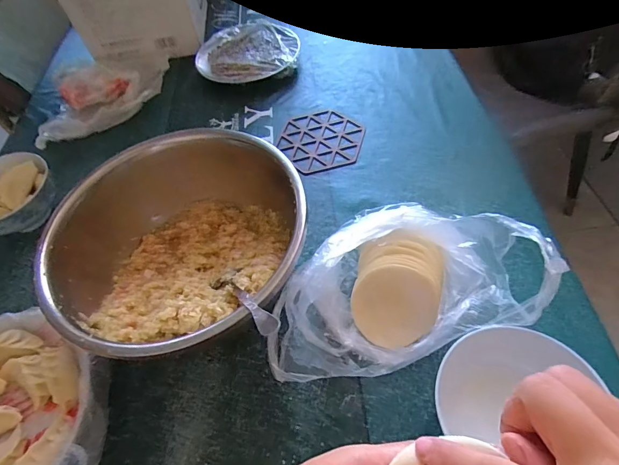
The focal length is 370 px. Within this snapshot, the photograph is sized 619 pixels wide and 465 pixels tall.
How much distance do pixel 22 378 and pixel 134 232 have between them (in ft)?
0.600

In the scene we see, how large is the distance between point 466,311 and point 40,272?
38.6cm

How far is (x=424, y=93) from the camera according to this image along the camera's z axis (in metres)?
0.598

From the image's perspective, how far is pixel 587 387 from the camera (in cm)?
16.5

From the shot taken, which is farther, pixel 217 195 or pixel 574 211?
pixel 574 211

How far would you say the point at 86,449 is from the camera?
1.047 ft

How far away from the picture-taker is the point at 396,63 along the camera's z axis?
65.7 centimetres

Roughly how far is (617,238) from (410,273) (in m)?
1.256

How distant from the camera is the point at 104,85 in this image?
0.695m

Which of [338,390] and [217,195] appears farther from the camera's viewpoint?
[217,195]

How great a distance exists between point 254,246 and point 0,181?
0.367 meters

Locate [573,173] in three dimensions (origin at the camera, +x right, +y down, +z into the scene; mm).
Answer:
(823, -183, 1163)

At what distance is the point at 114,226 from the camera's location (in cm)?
43.5

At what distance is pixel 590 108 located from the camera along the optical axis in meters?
0.830

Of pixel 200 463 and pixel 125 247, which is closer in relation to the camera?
pixel 200 463

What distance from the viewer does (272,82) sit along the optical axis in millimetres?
644

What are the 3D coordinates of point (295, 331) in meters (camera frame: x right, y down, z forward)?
(-0.013, 0.091, 0.344)

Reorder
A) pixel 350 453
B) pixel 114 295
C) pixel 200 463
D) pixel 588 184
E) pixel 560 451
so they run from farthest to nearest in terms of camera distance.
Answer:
1. pixel 588 184
2. pixel 114 295
3. pixel 200 463
4. pixel 350 453
5. pixel 560 451

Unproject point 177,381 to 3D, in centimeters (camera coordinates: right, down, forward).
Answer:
(-13.6, 15.2, 38.2)

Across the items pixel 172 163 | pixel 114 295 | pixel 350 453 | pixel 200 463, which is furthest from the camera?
pixel 172 163

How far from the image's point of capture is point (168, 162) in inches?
18.00

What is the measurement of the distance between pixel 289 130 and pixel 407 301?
340 mm

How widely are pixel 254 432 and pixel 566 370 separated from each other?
0.270 m
